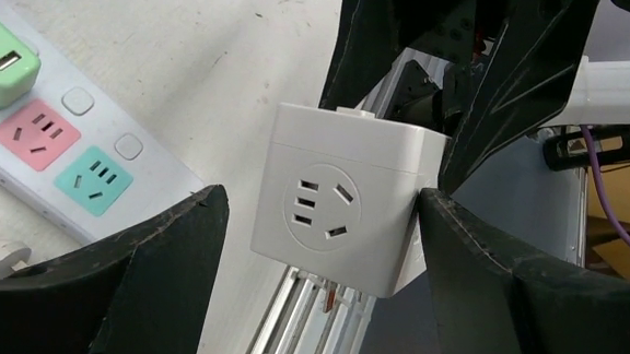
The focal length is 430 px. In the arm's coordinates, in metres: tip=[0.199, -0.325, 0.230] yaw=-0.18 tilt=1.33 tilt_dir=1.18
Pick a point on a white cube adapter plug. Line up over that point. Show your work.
White cube adapter plug: pixel (348, 172)
Spot straight below the gripper: (320, 196)
Error right in the image: about 0.003 m
Error up in the image: about 0.007 m
Image right, in the arm's axes = (cos(yaw), sin(yaw)) = (cos(-0.18), sin(-0.18)) = (0.984, -0.179)
Image up, in the arm's axes = (-sin(yaw), cos(yaw)) = (0.179, 0.984)
Move = error right * image right + error up * image up = 0.003 * (0.984, -0.179) + 0.007 * (0.179, 0.984) = (0.004, 0.006) m
Goal = tip + move = (0.199, -0.325) + (0.004, 0.006) = (0.203, -0.319) m
Length of the move = sqrt(0.004^2 + 0.006^2) = 0.007 m
Lined up already (within 0.02 m)? 0.007 < 0.02, so yes
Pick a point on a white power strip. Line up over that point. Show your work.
White power strip: pixel (73, 155)
Spot straight below the gripper: (320, 196)
Error right in the image: about -0.051 m
Error up in the image: about 0.052 m
Image right, in the arm's axes = (cos(yaw), sin(yaw)) = (cos(-0.18), sin(-0.18)) = (0.984, -0.179)
Image up, in the arm's axes = (-sin(yaw), cos(yaw)) = (0.179, 0.984)
Move = error right * image right + error up * image up = -0.051 * (0.984, -0.179) + 0.052 * (0.179, 0.984) = (-0.041, 0.060) m
Goal = tip + move = (0.199, -0.325) + (-0.041, 0.060) = (0.158, -0.265) m
Length of the move = sqrt((-0.041)^2 + 0.060^2) = 0.073 m
Lined up already (within 0.02 m)? 0.073 >= 0.02, so no
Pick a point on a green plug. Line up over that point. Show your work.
Green plug: pixel (18, 65)
Spot straight below the gripper: (320, 196)
Error right in the image: about -0.091 m
Error up in the image: about 0.078 m
Image right, in the arm's axes = (cos(yaw), sin(yaw)) = (cos(-0.18), sin(-0.18)) = (0.984, -0.179)
Image up, in the arm's axes = (-sin(yaw), cos(yaw)) = (0.179, 0.984)
Move = error right * image right + error up * image up = -0.091 * (0.984, -0.179) + 0.078 * (0.179, 0.984) = (-0.076, 0.093) m
Goal = tip + move = (0.199, -0.325) + (-0.076, 0.093) = (0.123, -0.232) m
Length of the move = sqrt((-0.076)^2 + 0.093^2) = 0.120 m
Lined up already (within 0.02 m)? 0.120 >= 0.02, so no
